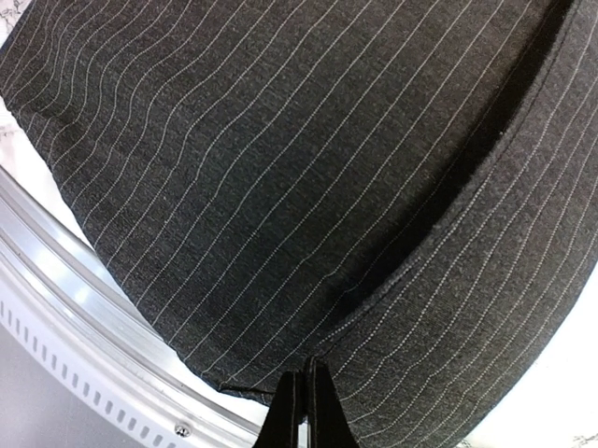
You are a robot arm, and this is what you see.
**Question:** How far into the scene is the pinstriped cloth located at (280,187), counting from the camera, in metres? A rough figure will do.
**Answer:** Its depth is about 0.14 m.

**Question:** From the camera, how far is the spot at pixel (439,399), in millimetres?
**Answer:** It's roughly 131 mm from the lens.

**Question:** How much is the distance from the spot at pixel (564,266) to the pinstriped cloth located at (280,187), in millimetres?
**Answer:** ~145 mm

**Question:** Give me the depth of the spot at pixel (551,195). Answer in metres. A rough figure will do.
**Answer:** Somewhere near 0.12 m.

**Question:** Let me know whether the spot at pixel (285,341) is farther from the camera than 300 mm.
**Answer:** No

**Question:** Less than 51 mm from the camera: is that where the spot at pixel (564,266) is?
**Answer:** No

